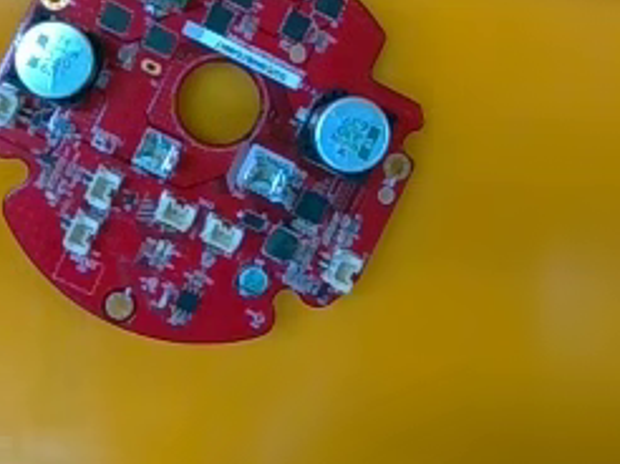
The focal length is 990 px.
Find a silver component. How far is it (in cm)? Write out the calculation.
Position in the image: (46, 56)
Opposite edges: (25, 30), (82, 87)
Apparent size = sqrt((82 - 25)^2 + (87 - 30)^2) = 81 px
Physical size ≈ 1.6 cm
Depth = focal length * physical size / apparent size = 990 * 1.6 / 81 = 19.6 cm
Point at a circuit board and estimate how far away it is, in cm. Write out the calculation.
Position in the image: (114, 190)
Opposite edges: (14, 43), (384, 228)
Apparent size = sqrt((384 - 14)^2 + (228 - 43)^2) = 414 px
Physical size ≈ 8.9 cm
Depth = focal length * physical size / apparent size = 990 * 8.9 / 414 = 21.3 cm
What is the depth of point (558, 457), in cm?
24.5
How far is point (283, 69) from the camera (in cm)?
21.8
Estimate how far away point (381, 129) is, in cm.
20.6
